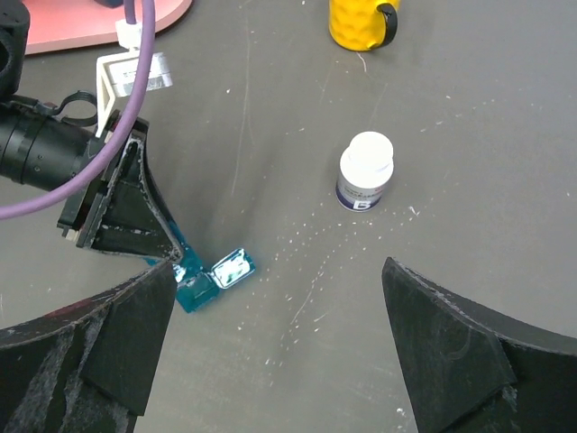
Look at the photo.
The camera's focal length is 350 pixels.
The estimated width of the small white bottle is 48 millimetres.
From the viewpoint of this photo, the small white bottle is 317 millimetres away.
